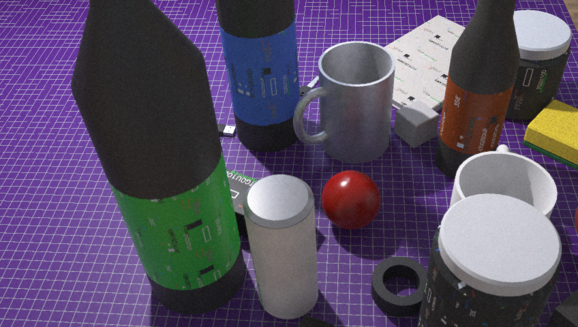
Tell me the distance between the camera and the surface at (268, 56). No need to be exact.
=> 0.57 m.
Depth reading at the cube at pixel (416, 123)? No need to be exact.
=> 0.63 m.
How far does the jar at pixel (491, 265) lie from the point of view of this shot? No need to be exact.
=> 0.38 m.
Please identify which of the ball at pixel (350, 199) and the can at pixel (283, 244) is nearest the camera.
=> The can.
